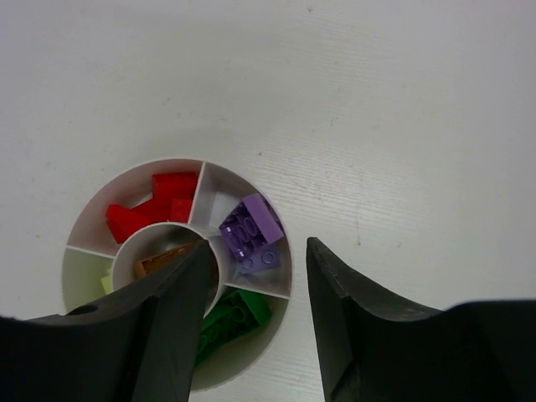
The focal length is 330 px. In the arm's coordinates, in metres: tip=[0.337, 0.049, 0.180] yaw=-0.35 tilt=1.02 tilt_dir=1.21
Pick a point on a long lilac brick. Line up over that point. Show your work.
Long lilac brick: at (249, 228)
Going straight down, the gripper lands at: (260, 248)
Error right in the image ~ -0.006 m
Error up in the image ~ 0.012 m
Image right, in the arm's axes = (cos(yaw), sin(yaw)) = (cos(-0.35), sin(-0.35)) = (0.939, -0.343)
Image up, in the arm's axes = (-sin(yaw), cos(yaw)) = (0.343, 0.939)
Move = error right * image right + error up * image up = -0.006 * (0.939, -0.343) + 0.012 * (0.343, 0.939) = (-0.002, 0.013) m
New position = tip + move = (0.337, 0.049) + (-0.002, 0.013) = (0.335, 0.062) m
Length of the move = sqrt((-0.002)**2 + 0.013**2) = 0.013 m
Lined up before the move (within 0.02 m)? 0.013 < 0.02, so yes
